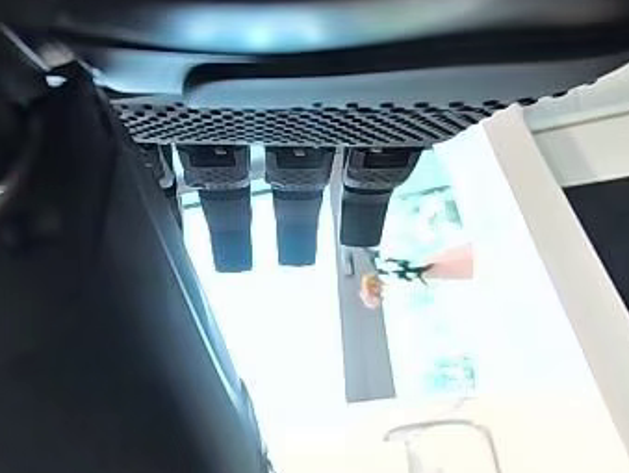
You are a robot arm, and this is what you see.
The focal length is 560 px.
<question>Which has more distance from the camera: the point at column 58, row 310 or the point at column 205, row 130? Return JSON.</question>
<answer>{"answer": "point at column 205, row 130"}</answer>
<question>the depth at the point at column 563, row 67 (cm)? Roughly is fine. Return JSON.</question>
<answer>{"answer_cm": 6}</answer>
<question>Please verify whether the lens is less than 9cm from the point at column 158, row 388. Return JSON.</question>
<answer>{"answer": true}</answer>
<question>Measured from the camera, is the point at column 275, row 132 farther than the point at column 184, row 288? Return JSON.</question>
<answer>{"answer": true}</answer>
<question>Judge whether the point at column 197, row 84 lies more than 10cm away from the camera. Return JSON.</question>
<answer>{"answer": false}</answer>
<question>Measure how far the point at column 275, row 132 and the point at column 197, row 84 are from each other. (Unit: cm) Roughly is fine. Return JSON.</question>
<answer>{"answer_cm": 3}</answer>
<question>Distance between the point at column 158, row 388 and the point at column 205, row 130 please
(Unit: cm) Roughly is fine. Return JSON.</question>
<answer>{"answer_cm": 5}</answer>
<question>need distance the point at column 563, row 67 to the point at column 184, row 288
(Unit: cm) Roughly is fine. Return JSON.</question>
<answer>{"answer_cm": 5}</answer>
